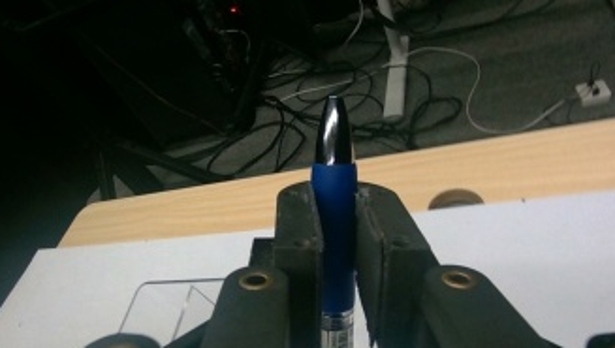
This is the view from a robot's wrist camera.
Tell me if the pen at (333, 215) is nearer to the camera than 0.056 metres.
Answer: no
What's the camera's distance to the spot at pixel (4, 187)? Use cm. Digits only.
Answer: 115.8
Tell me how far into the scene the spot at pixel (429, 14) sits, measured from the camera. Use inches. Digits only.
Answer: 72.0
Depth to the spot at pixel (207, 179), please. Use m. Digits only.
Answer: 1.536
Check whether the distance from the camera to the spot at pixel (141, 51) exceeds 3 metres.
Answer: no
